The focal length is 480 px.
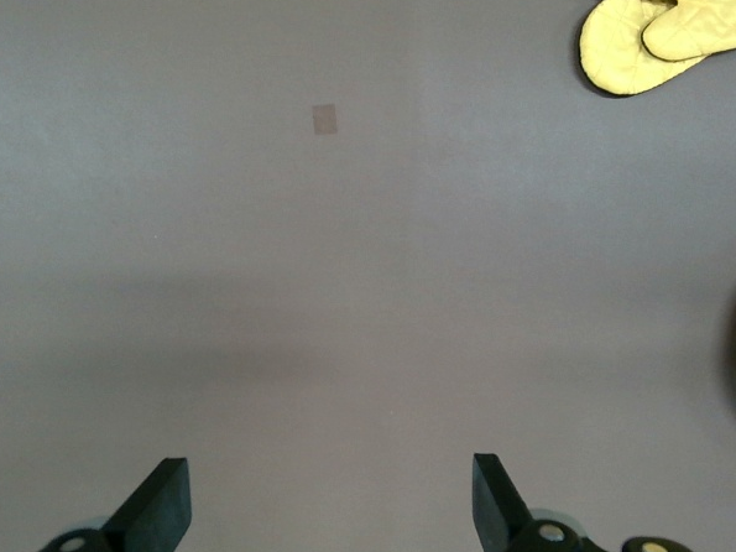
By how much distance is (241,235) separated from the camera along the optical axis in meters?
0.519

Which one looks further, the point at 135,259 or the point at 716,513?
the point at 716,513

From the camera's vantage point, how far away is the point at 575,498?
572mm

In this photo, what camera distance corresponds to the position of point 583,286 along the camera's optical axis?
535mm

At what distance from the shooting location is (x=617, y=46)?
1.618ft

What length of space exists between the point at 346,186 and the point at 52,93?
12.62 inches

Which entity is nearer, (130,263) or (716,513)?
(130,263)

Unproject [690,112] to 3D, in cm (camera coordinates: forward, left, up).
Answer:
(51.1, -34.4, 17.4)

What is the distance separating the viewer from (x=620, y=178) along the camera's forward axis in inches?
20.44

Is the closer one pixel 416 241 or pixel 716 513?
pixel 416 241

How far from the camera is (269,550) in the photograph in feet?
1.885

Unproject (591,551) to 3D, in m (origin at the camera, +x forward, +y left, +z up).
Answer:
(0.103, -0.049, -0.060)

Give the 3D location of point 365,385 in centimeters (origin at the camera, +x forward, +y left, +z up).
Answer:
(54.6, 0.3, -12.5)

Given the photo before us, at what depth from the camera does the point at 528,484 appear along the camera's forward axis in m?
0.568

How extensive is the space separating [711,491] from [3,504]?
850mm

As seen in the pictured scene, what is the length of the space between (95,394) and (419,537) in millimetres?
420

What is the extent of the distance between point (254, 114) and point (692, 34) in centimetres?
44.9

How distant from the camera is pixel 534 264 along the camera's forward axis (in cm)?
53.0

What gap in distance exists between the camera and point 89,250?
0.518m

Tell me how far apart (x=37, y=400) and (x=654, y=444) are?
723mm

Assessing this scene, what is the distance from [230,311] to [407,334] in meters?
0.199
